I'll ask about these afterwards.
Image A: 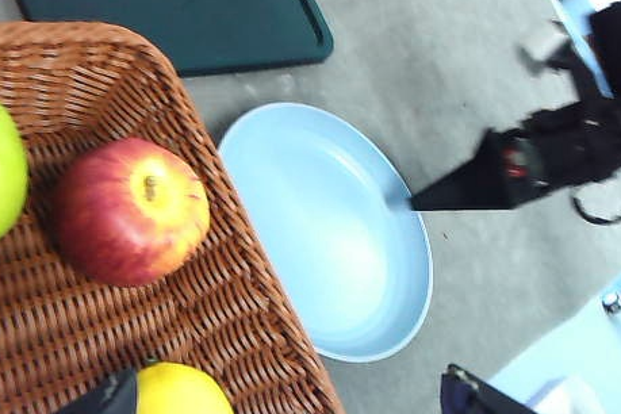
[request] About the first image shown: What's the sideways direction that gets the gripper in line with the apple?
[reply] left
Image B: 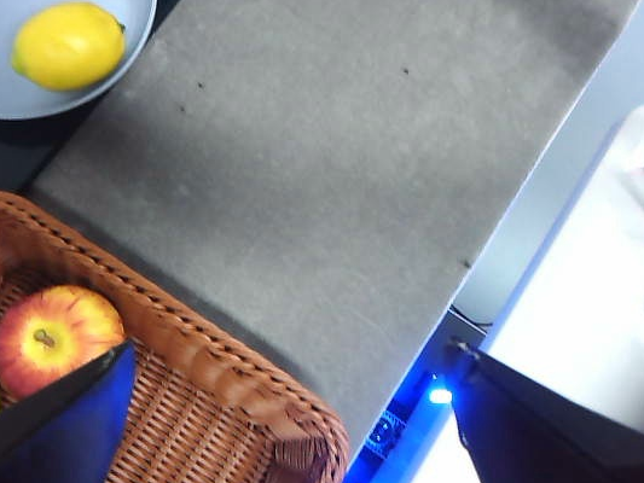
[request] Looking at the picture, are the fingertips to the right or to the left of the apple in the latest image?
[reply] right
